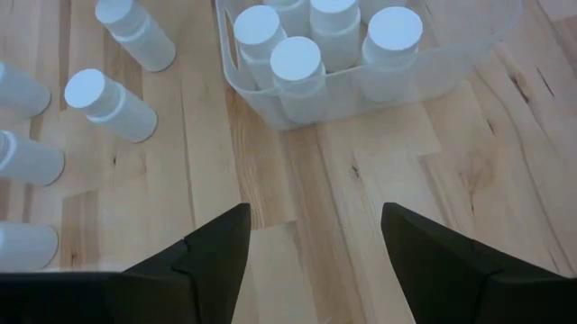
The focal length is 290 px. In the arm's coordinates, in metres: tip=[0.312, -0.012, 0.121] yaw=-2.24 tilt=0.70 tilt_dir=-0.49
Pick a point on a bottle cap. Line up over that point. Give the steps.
Bottle cap: at (259, 31)
Where the gripper would land: (327, 239)
Gap right in the image ≈ -0.042 m
Gap up in the image ≈ 0.143 m
Image right, in the arm's axes = (cos(yaw), sin(yaw)) = (cos(-2.24), sin(-2.24)) = (-0.620, -0.784)
Image up, in the arm's axes = (-sin(yaw), cos(yaw)) = (0.784, -0.620)
Move = gap right · image right + gap up · image up = -0.042 · (-0.620, -0.784) + 0.143 · (0.784, -0.620) = (0.138, -0.056) m
Goal = tip + move = (0.312, -0.012) + (0.138, -0.056) = (0.450, -0.068) m
Length of the move = √(0.138² + (-0.056)²) = 0.149 m
Lined up before the move (within 0.02 m)? 0.149 ≥ 0.02, so no
